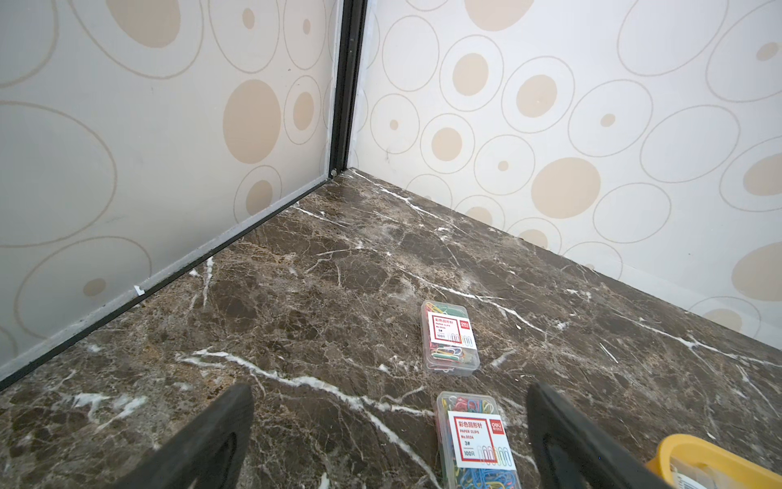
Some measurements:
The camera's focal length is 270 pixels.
Estimate how much forward motion is left before the fingertips come level with the yellow plastic tray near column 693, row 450. Reply in plain English. -> Ignoring sideways offset, the yellow plastic tray is ahead of the fingertips along the tool axis by 53mm.
Which horizontal and vertical shift centers the end effector on the yellow plastic tray? Reply in plain English. -> Depth aside, aligning with the yellow plastic tray needs a move of 228mm right and 132mm down.
